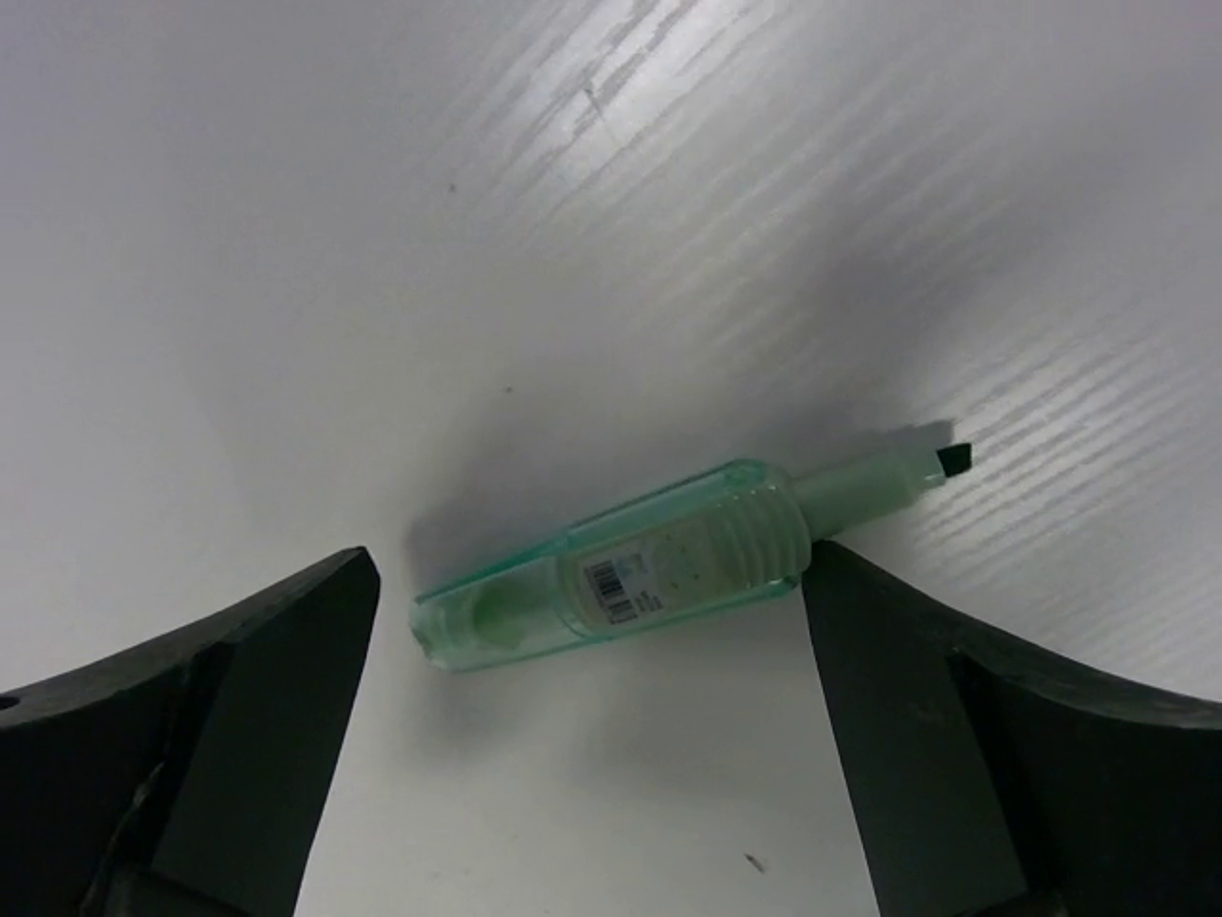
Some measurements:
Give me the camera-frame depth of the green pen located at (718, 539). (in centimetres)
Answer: Somewhere near 14.4 centimetres.
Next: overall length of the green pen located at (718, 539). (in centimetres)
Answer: 11.9 centimetres or so.
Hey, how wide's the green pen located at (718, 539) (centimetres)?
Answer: It's about 2.6 centimetres across.
